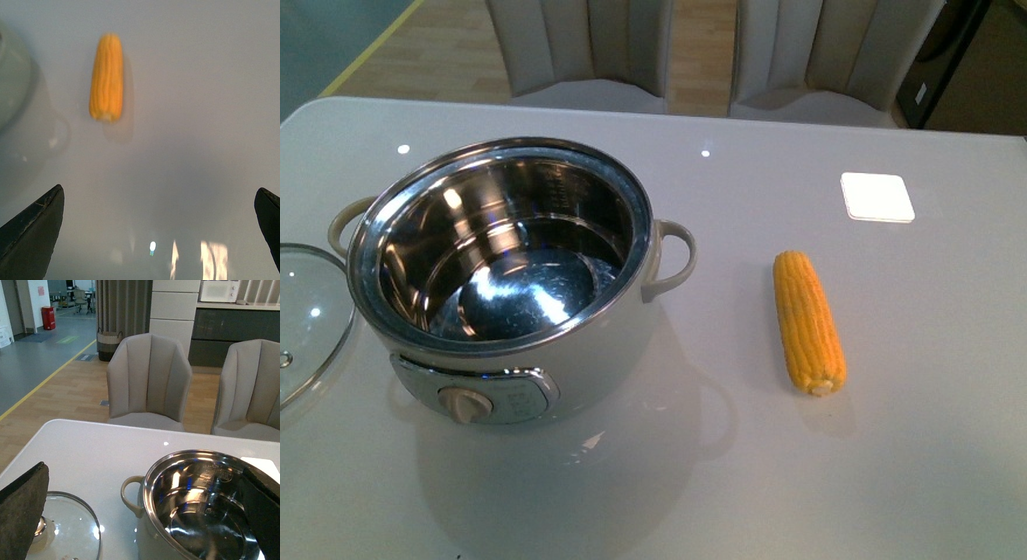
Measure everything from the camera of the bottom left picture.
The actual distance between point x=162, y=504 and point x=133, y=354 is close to 43 inches.
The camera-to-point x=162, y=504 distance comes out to 17 inches.
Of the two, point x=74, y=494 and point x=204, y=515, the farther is point x=74, y=494.
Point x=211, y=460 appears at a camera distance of 18 inches.
